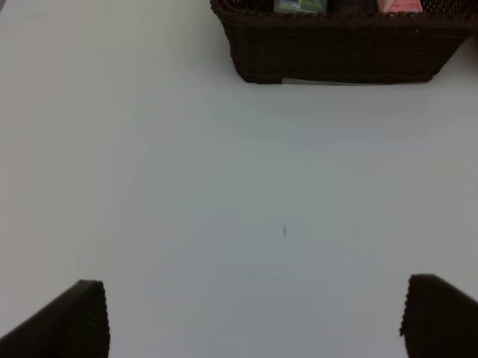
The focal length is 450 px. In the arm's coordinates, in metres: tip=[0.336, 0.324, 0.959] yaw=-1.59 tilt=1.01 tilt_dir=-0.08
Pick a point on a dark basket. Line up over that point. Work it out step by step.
Dark basket: pixel (336, 52)
Spot straight below the gripper: below the image
Offset right in the image ≈ 0.119 m
Offset up in the image ≈ 0.343 m
Image right, in the arm's axes = (cos(yaw), sin(yaw)) = (cos(-1.59), sin(-1.59)) = (-0.019, -1.000)
Image up, in the arm's axes = (-sin(yaw), cos(yaw)) = (1.000, -0.019)
Move = offset right × image right + offset up × image up = 0.119 × (-0.019, -1.000) + 0.343 × (1.000, -0.019) = (0.341, -0.126) m
Goal = tip + move = (0.336, 0.324) + (0.341, -0.126) = (0.677, 0.198) m
Length of the move = √(0.341² + (-0.126)²) = 0.364 m
Lined up before moving (within 0.02 m)? 0.364 ≥ 0.02, so no
